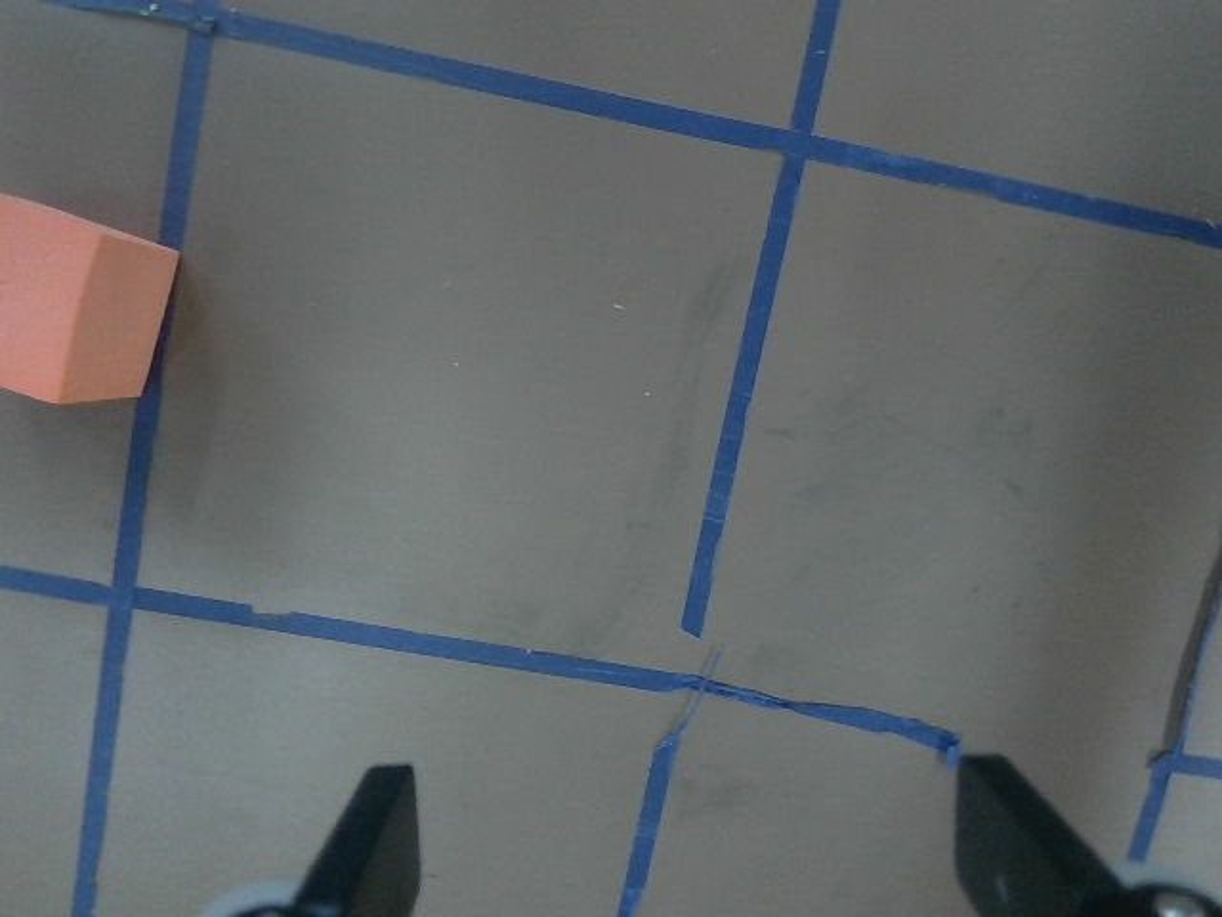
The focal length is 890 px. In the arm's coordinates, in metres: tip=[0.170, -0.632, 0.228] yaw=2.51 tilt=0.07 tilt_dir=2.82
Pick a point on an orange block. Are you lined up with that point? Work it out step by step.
Orange block: at (83, 285)
Spot straight below the gripper: (611, 552)
Offset right in the image ≈ -0.181 m
Offset up in the image ≈ 0.110 m
Image right, in the arm's axes = (cos(yaw), sin(yaw)) = (cos(2.51), sin(2.51)) = (-0.807, 0.590)
Image up, in the arm's axes = (-sin(yaw), cos(yaw)) = (-0.590, -0.807)
Move = offset right * image right + offset up * image up = -0.181 * (-0.807, 0.590) + 0.110 * (-0.590, -0.807) = (0.081, -0.196) m
Target = tip + move = (0.170, -0.632) + (0.081, -0.196) = (0.251, -0.828) m
Length of the move = sqrt(0.081^2 + (-0.196)^2) = 0.212 m
Lined up (within 0.02 m)? 0.212 >= 0.02, so no
